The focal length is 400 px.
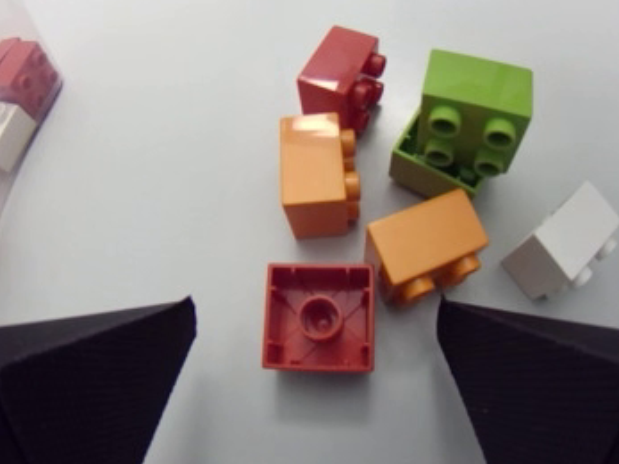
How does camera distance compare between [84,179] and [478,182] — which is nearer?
[478,182]

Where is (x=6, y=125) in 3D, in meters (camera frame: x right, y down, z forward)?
(-0.152, -0.050, 0.155)

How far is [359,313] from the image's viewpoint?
0.404ft

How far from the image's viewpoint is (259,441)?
0.406 feet

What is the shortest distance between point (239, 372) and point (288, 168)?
0.071 m

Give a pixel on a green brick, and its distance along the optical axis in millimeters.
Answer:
(464, 122), 104 millimeters

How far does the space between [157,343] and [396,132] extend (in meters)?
0.119

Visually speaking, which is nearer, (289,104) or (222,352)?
(222,352)

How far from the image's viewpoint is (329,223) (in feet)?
0.435

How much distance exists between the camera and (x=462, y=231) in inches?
4.31

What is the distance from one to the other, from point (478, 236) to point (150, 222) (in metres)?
0.122

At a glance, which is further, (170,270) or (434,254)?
(170,270)

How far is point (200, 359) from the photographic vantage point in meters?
0.135

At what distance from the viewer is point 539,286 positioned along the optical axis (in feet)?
0.391

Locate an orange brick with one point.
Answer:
[318,177]

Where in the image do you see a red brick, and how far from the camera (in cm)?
(318, 316), 12.2 cm

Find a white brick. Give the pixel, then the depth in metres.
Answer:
(559, 243), 0.105 metres

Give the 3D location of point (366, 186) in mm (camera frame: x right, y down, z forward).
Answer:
(22, -17, 151)

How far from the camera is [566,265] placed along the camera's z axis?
0.103 metres

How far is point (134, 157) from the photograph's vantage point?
0.166m

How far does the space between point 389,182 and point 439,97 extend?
0.054m
